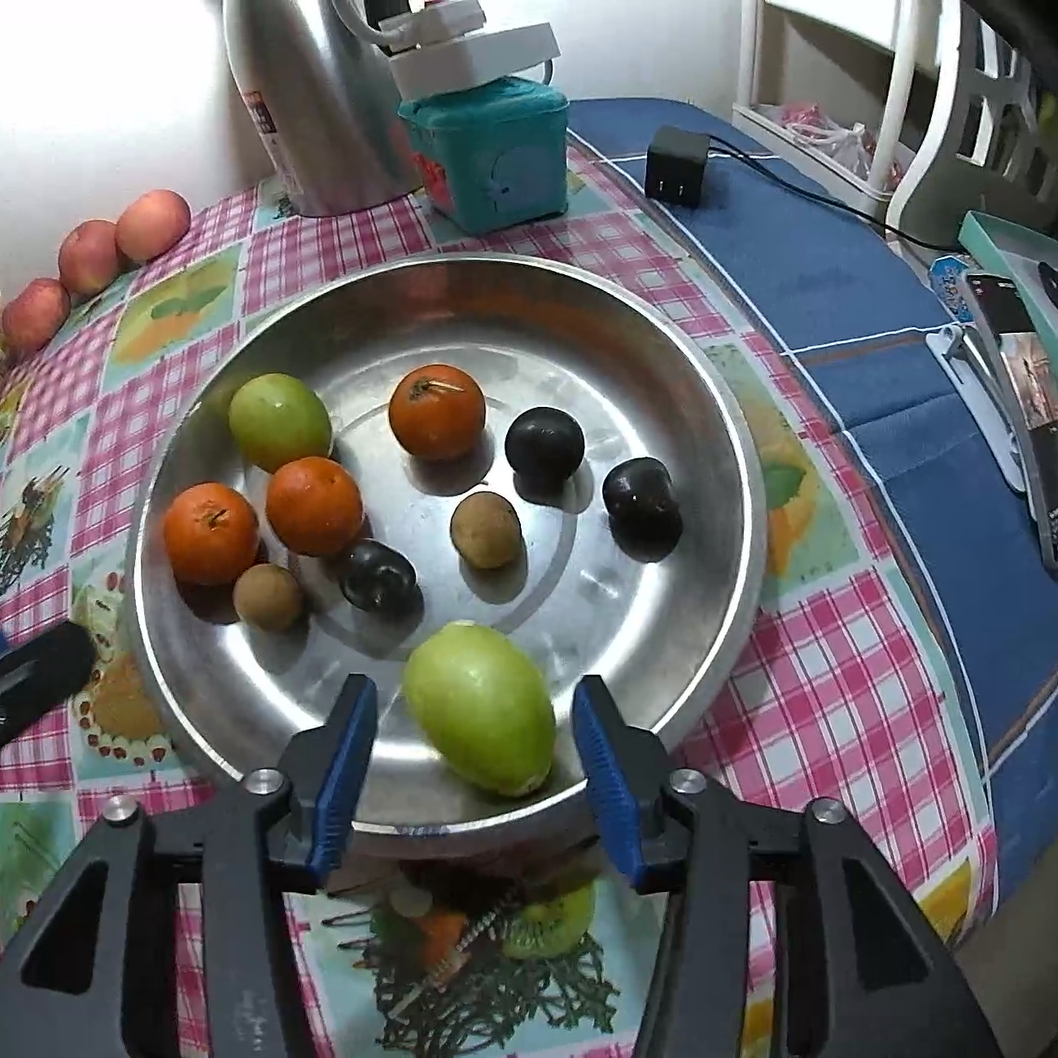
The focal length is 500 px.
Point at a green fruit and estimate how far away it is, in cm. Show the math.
Position in the image: (474, 692)
Opposite edges: (437, 748), (537, 670)
Span in the image = √((537 − 437)² + (748 − 670)²) = 127 px
Real span ≈ 3.0 cm
Distance from the camera = focal length × real span / span in the image = 500 × 3.0 / 127 = 11.8 cm
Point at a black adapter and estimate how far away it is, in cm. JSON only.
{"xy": [678, 155], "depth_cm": 21.4}
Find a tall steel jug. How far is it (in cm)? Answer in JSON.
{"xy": [339, 163], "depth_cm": 25.4}
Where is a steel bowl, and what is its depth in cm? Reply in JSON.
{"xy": [543, 332], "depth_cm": 20.2}
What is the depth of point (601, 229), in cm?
24.3
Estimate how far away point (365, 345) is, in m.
0.220
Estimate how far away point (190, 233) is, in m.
0.341
